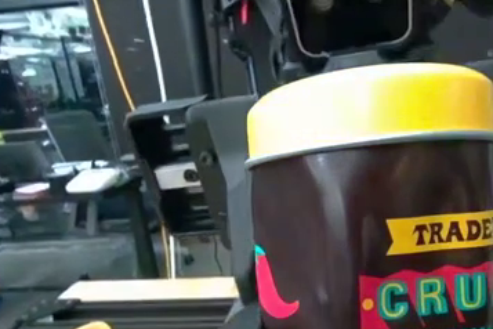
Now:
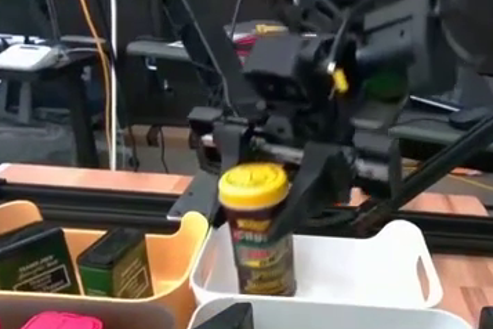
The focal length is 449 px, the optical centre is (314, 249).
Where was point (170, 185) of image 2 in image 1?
[225, 289]
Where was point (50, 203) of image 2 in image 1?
[119, 318]
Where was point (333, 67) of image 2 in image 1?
hidden
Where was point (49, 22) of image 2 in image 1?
[110, 144]
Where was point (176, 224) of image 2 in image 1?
hidden
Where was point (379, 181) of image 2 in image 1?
hidden
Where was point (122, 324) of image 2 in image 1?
out of view
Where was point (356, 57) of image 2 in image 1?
hidden
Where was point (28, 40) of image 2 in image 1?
[94, 165]
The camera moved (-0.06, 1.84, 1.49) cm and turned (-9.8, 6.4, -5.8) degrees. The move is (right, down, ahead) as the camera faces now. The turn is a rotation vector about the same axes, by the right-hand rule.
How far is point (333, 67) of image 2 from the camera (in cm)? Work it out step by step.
Same point in image 1: hidden, so can't triangulate
Depth ~ 31.9 cm
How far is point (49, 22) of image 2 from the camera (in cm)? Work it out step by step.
Same point in image 1: (110, 144)
Lens distortion: small
With the camera's turn undone = (110, 144) rotated by (9.8, -6.4, 5.8) degrees = (48, 23)
Parallax in x = 48 - 49 = -1 px, too small to triangulate
Depth ~ 273.4 cm
